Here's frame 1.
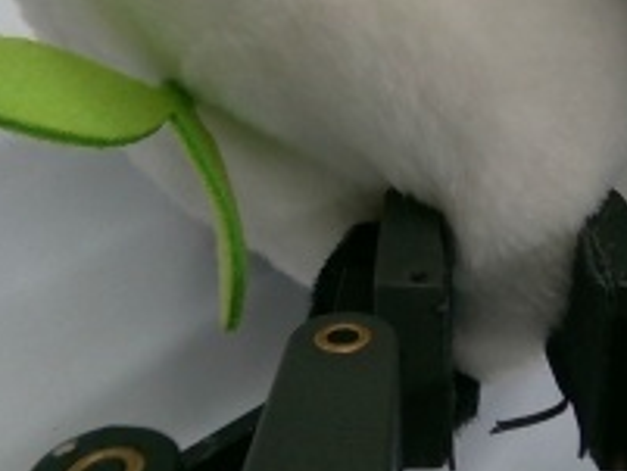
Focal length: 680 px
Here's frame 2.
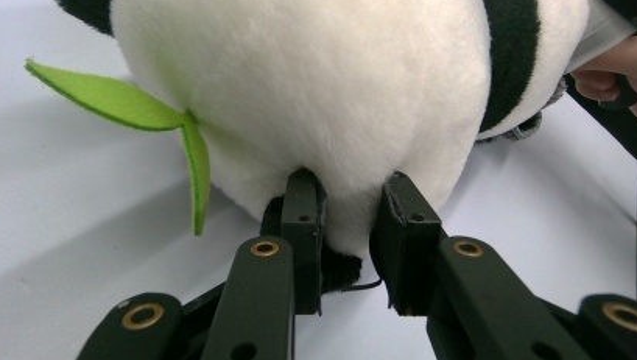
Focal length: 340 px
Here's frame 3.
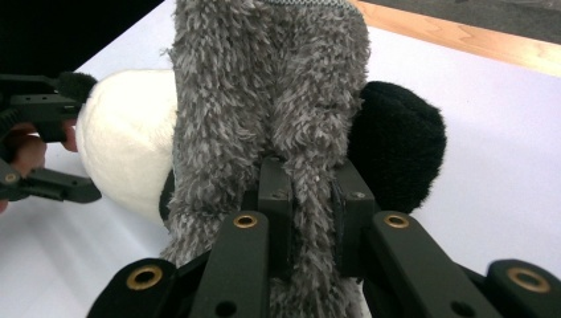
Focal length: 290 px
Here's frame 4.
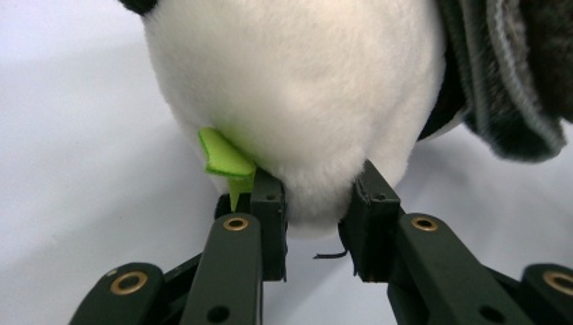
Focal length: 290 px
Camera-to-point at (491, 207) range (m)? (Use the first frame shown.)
0.085
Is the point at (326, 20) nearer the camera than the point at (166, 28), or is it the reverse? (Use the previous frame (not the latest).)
point at (326, 20)
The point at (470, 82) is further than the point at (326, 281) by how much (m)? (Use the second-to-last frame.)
0.199
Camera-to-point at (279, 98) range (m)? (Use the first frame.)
0.089
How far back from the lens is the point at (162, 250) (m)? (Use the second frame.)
0.126
